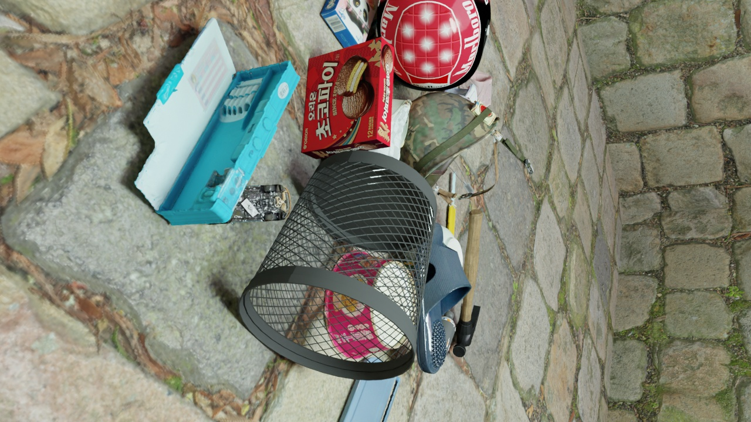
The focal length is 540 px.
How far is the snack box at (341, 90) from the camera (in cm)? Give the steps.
Edges: (348, 46), (348, 151)
True size across the view ≈ 15.3 cm
Size in pixels = 151 - 46 = 105 px
Distance = focal length · true size / size in pixels = 540 · 15.3 / 105 = 78.7 cm
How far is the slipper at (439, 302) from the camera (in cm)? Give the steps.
Edges: (449, 231), (427, 372)
True size across the view ≈ 24.9 cm
Size in pixels = √((449 - 427)² + (372 - 231)²) = 143 px
Distance = focal length · true size / size in pixels = 540 · 24.9 / 143 = 94.0 cm
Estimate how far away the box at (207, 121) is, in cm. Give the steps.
Edges: (249, 69), (172, 225)
True size across the view ≈ 19.4 cm
Size in pixels = √((249 - 172)² + (225 - 69)²) = 174 px
Distance = focal length · true size / size in pixels = 540 · 19.4 / 174 = 60.2 cm
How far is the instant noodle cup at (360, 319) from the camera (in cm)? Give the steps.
Edges: (361, 249), (361, 359)
True size across the view ≈ 17.8 cm
Size in pixels = 359 - 249 = 110 px
Distance = focal length · true size / size in pixels = 540 · 17.8 / 110 = 87.4 cm
